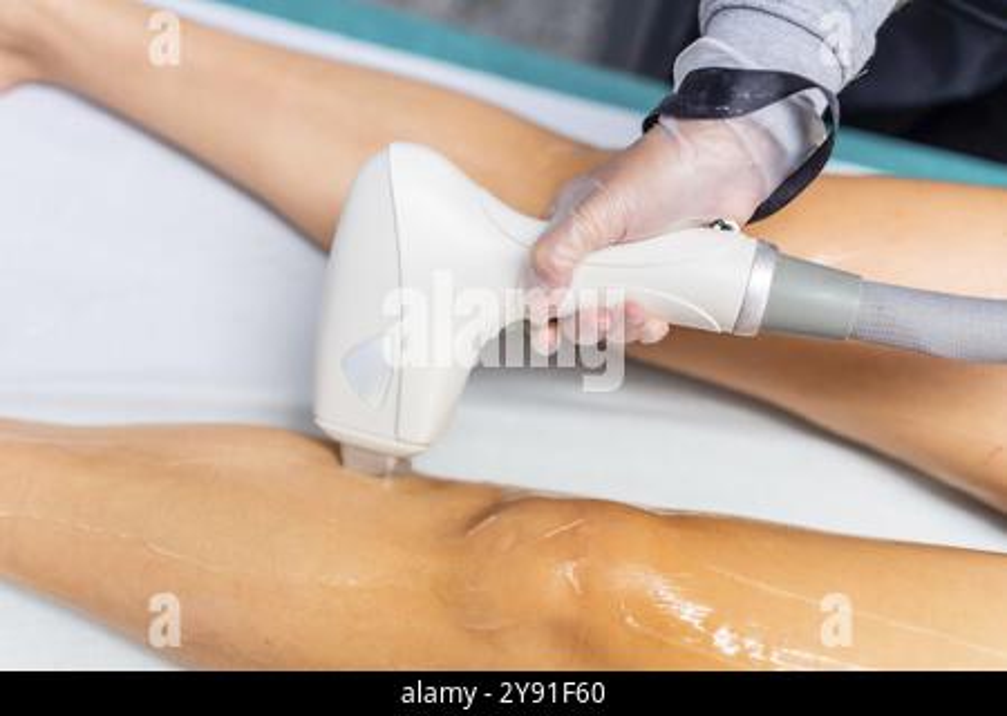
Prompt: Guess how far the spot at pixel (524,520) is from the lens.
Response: 1.06 m

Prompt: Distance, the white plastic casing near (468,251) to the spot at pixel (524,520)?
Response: 0.15 m

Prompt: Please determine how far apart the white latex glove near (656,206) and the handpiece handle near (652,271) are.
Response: 0.05 m

